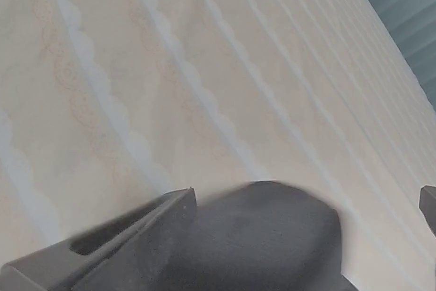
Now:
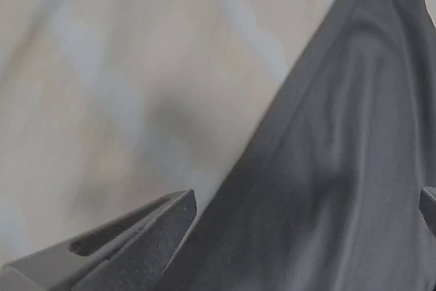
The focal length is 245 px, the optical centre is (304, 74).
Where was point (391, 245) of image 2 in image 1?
out of view
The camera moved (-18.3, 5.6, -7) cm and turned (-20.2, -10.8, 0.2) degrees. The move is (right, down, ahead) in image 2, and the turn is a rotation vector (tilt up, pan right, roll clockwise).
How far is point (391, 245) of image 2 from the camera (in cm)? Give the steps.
Match in image 1: out of view, so can't triangulate
Depth ≈ 16.0 cm
